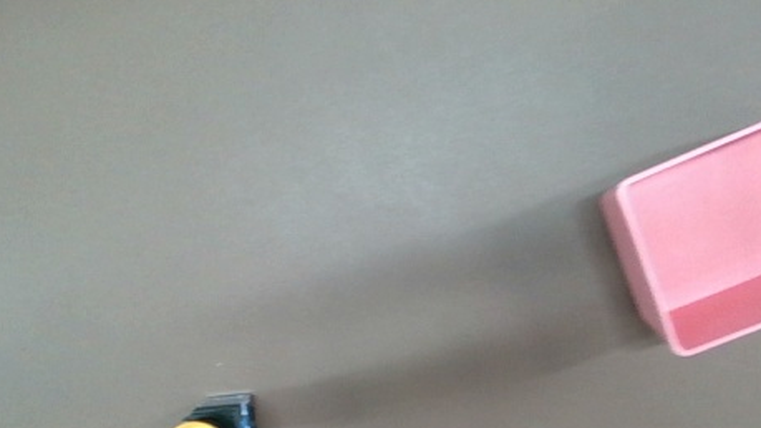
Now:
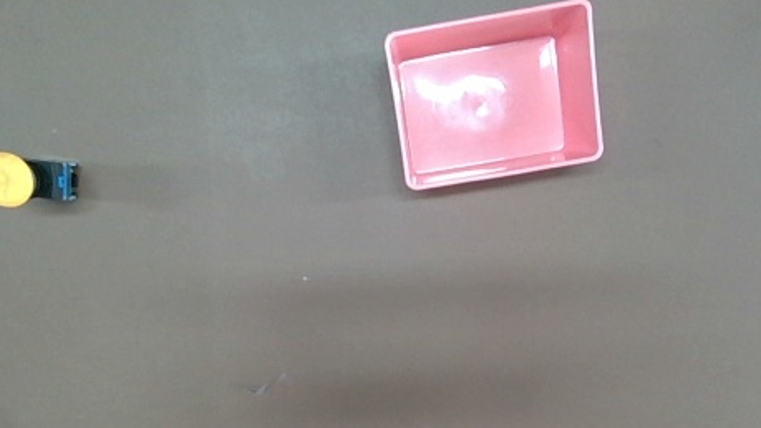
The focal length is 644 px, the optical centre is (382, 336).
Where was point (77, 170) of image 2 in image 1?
[252, 401]
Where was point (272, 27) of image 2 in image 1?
[446, 192]
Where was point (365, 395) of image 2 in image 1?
out of view
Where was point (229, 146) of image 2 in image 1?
[420, 336]
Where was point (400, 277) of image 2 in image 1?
out of view
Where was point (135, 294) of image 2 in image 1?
out of view
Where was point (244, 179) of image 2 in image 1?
[444, 369]
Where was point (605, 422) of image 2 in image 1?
out of view
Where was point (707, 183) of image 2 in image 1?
out of view
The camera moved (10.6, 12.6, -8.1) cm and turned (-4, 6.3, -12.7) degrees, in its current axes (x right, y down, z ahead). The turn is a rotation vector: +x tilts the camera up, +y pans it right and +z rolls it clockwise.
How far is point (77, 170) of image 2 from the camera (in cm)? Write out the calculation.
In image 1: (252, 401)
Lens distortion: small
Without the rotation = (252, 401) rotated by (4, -6.3, 12.7) degrees = (171, 319)
Parallax in y = 319 - 170 = 149 px
Pixels from centre = 319 - 336 = -17 px
Depth = (focal length · move down - pixels from centre · move ahead) / parallax = (644 · 12.6 - (-17) · (-8.1)) / 149 = (8114.4 - 137.7) / 149 = 7976.7 / 149 = 53.5 cm
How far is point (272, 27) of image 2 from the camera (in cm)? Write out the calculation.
In image 1: (446, 192)
Lens distortion: small
Without the rotation = (446, 192) rotated by (4, -6.3, 12.7) degrees = (411, 156)
Parallax in x = 411 - 272 = 139 px
Pixels from centre = 411 - 382 = 29 px
Depth = (focal length · move right - pixels from centre · move ahead) / parallax = (644 · 10.6 - 29 · (-8.1)) / 139 = (6826.4 - (-234.9)) / 139 = 7061.3 / 139 = 50.8 cm
